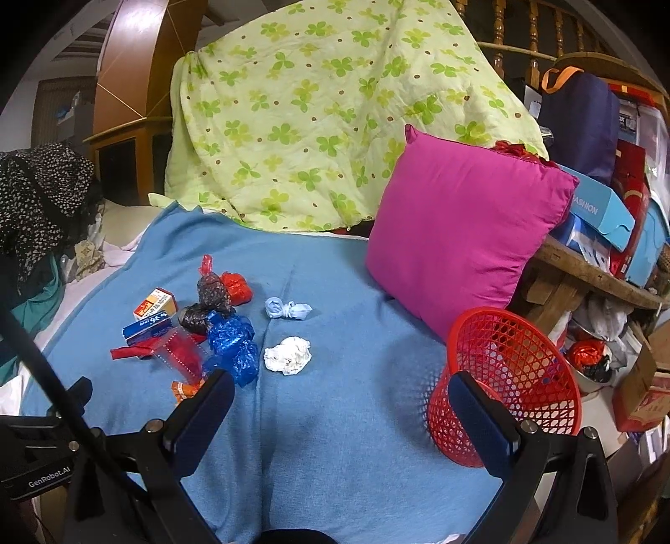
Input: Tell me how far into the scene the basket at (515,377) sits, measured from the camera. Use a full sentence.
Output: Relative to the camera, the basket at (515,377) sits at a depth of 14.1 inches.
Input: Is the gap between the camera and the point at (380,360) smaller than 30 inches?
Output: yes
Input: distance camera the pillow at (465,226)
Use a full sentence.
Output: The distance from the camera to the pillow at (465,226) is 14.3 inches.
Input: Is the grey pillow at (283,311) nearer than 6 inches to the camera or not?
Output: I'd need a view that shows the grey pillow, and this one doesn't.
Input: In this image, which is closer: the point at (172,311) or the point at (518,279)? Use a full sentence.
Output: Looking at the point at (172,311) and the point at (518,279), what sits nearer the lens is the point at (518,279).
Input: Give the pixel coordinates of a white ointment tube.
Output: I don't see a white ointment tube.
